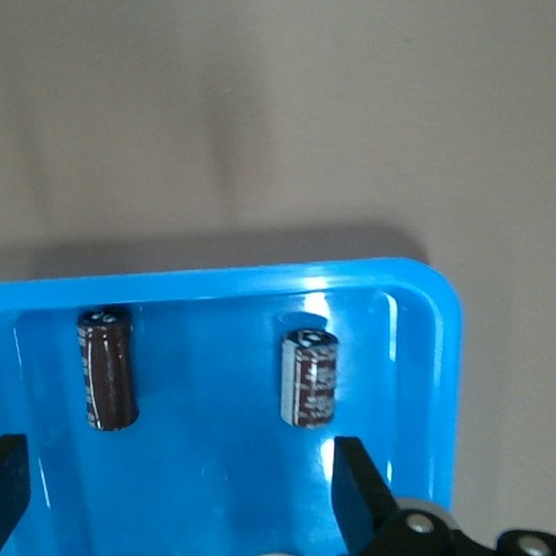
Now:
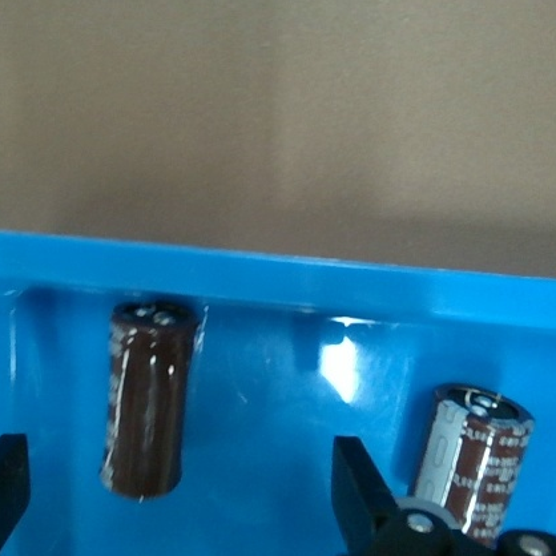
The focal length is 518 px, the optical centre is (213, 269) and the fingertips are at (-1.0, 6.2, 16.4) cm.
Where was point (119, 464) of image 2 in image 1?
[96, 411]
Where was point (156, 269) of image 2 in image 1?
[97, 292]
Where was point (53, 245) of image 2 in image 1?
[32, 286]
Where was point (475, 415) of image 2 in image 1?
[302, 346]
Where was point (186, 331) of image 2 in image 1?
[124, 324]
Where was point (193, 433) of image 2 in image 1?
[143, 385]
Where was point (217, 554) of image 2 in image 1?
[173, 459]
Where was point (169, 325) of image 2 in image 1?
[113, 322]
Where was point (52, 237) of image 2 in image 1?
[31, 282]
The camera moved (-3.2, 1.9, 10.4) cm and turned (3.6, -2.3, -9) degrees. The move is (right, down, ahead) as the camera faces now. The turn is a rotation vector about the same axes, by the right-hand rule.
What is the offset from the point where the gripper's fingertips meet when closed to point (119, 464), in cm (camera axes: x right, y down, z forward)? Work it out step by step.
Same point in image 1: (96, 411)
Lens distortion: small
With the camera's turn undone = (96, 411) rotated by (-3.6, 2.3, 9) degrees = (92, 426)
Shift in y = 426 − 464 = -38 px
Pixels from centre = 426 − 269 = 157 px
Depth = (focal length × move down − pixels from centre × move ahead) / shift = (518 × 1.9 − 157 × 10.4) / (-38) = (984.2 − 1632.8) / (-38) = -648.6 / (-38) = 17.1 cm
Right of the camera = (x − centre x) × depth / focal length = (119 − 213) × 17.1 / 518 = -3.1 cm
Down from the camera = (y − centre y) × depth / focal length = (464 − 269) × 17.1 / 518 = 6.4 cm
From the fingertips = (right, down, depth) − fingertips = (-3.1, 6.4, 17.1) − (-1.0, 6.2, 16.4) = (-2.1, 0.2, 0.7) cm
Is that point where the fingertips would close? maybe
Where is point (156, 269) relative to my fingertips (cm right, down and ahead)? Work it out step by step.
Same point in image 1: (97, 292)
Lens distortion: small
With the camera's turn undone = (97, 292) rotated by (-3.6, 2.3, 9) degrees = (113, 308)
Shift in x = 113 − 156 = -43 px
Pixels from centre = 113 − 213 = -100 px
Depth = (focal length × move right − pixels from centre × move ahead) / shift = (518 × (-3.2) − (-100) × 10.4) / (-43) = (-1657.6 − (-1040)) / (-43) = -617.6 / (-43) = 14.4 cm
Right of the camera = (x − centre x) × depth / focal length = (156 − 213) × 14.4 / 518 = -1.6 cm
Down from the camera = (y − centre y) × depth / focal length = (269 − 269) × 14.4 / 518 = 0.0 cm
From the fingertips = (right, down, depth) − fingertips = (-1.6, 0.0, 14.4) − (-1.0, 6.2, 16.4) = (-0.6, -6.2, -2.0) cm
Is that point where the fingertips would close? no
